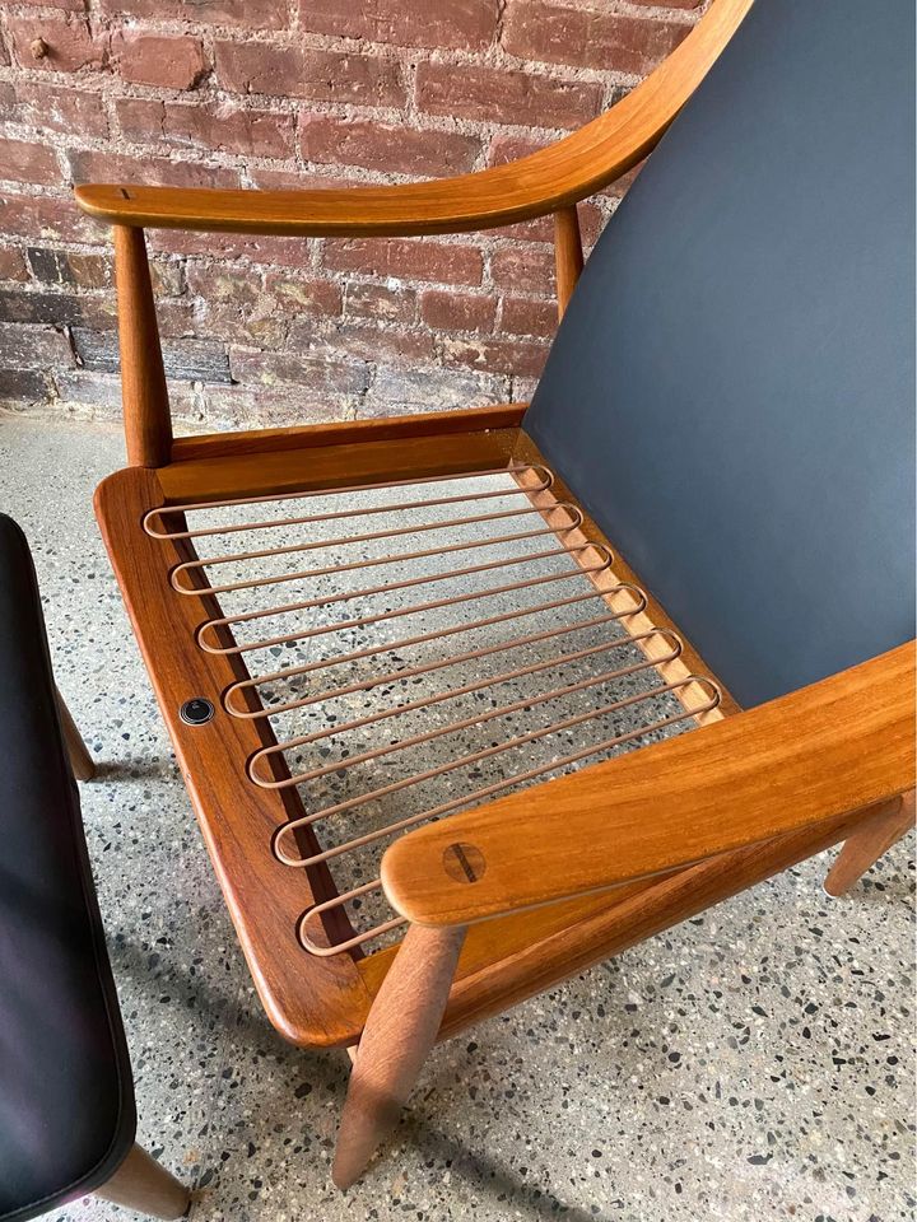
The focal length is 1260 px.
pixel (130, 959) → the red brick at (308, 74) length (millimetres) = 913
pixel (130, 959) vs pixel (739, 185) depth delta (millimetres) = 175
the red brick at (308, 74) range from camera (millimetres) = 1310
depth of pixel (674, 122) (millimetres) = 1093
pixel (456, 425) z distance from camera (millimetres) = 1195
